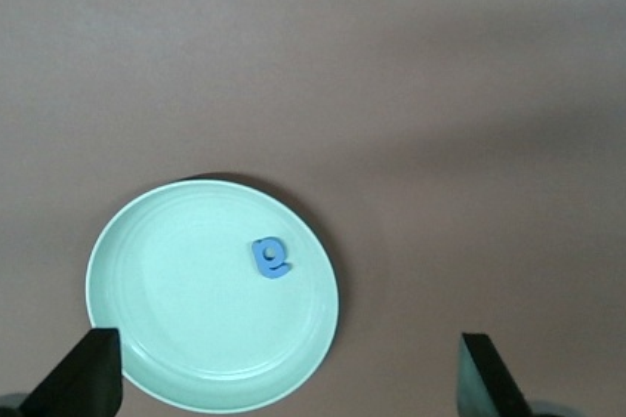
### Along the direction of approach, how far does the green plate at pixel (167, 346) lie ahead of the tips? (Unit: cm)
30.5 cm

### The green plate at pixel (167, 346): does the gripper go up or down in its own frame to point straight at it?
down

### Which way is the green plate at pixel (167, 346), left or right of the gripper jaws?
left

